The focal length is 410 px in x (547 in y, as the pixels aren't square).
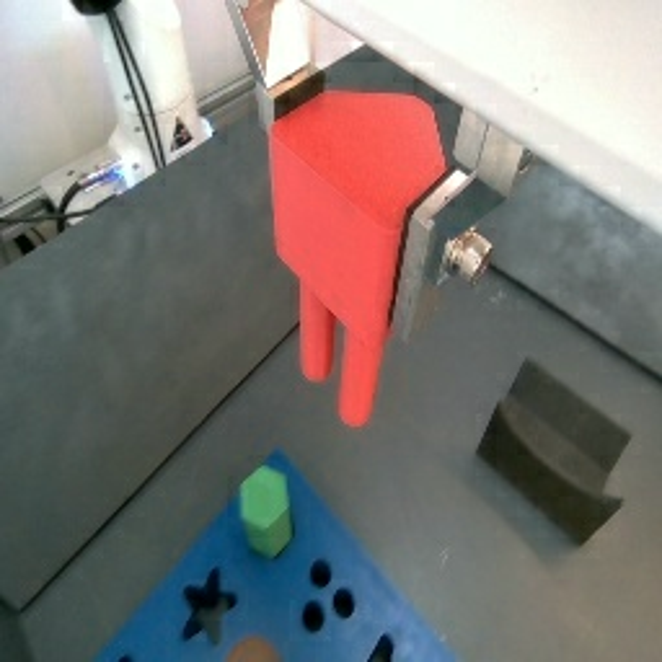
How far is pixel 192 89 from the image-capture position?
604 mm

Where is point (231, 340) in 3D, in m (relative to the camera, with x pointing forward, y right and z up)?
(0.497, -0.112, -0.006)

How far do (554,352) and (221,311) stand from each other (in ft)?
1.43

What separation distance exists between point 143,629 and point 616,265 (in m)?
0.62

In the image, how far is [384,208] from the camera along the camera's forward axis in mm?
116

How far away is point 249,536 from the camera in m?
0.34

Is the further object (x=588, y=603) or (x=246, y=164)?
(x=246, y=164)

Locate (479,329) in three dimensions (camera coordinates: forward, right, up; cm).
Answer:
(55.4, 21.4, 0.4)

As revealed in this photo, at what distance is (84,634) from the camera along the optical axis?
1.209 feet

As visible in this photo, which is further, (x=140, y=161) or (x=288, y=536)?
(x=140, y=161)

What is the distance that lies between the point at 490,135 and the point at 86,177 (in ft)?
2.41

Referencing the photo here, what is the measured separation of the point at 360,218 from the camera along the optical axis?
0.12 meters

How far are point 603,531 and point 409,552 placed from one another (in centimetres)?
20.4

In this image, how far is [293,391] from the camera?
0.50 meters

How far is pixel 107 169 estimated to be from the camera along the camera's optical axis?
691mm

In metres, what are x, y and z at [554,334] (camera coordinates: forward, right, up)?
(0.550, 0.316, -0.001)

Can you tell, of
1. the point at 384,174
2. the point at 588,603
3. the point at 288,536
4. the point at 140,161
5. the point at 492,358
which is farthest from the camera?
the point at 140,161

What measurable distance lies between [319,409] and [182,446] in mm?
162

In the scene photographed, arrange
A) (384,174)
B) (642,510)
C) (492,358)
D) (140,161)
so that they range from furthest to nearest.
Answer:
(140,161) > (492,358) > (642,510) > (384,174)

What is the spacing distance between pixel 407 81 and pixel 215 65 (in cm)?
49.4

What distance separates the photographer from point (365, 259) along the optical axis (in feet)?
0.40

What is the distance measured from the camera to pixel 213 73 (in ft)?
3.08

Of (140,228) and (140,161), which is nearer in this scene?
(140,228)
